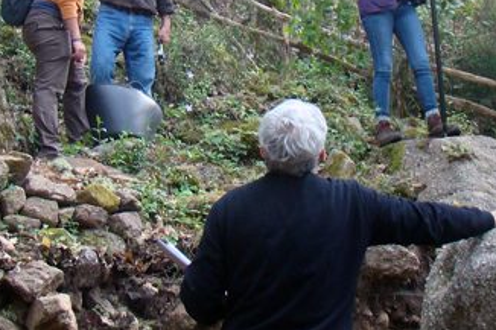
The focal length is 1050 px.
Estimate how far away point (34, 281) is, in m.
4.45
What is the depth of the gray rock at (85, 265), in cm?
482.0
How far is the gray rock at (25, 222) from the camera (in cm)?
488.3
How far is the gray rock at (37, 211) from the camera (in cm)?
504.3
